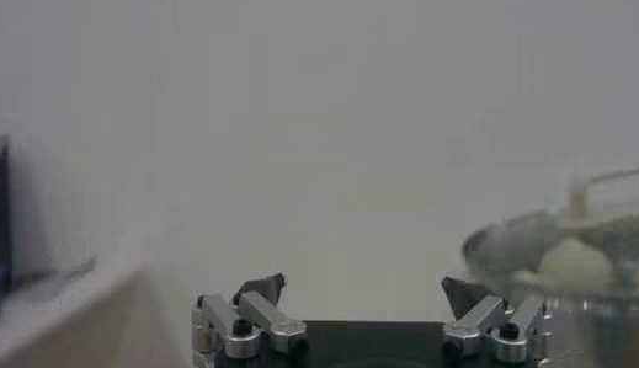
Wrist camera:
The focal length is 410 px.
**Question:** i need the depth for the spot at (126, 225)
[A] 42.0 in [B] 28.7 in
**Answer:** [B] 28.7 in

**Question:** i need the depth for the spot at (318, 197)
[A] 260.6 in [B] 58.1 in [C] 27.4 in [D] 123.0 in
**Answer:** [C] 27.4 in

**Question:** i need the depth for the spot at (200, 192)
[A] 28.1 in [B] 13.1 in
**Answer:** [A] 28.1 in

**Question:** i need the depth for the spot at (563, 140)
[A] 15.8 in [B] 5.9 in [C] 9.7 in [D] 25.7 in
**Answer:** [D] 25.7 in

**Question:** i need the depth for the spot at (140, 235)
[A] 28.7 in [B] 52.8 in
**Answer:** [A] 28.7 in

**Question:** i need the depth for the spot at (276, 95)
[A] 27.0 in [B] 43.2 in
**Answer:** [A] 27.0 in

